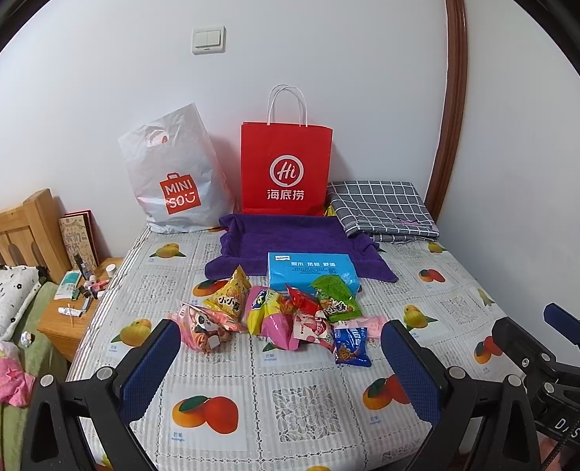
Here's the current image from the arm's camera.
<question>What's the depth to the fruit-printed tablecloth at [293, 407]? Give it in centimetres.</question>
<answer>Roughly 24.2 cm from the viewpoint.</answer>
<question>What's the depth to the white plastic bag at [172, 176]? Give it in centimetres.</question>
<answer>Roughly 50.9 cm from the viewpoint.</answer>
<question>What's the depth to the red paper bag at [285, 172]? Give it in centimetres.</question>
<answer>Roughly 59.2 cm from the viewpoint.</answer>
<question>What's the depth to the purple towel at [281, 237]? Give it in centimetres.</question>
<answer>Roughly 59.8 cm from the viewpoint.</answer>
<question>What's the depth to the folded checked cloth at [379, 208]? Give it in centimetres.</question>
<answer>Roughly 69.4 cm from the viewpoint.</answer>
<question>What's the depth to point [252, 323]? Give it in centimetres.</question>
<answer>Roughly 31.9 cm from the viewpoint.</answer>
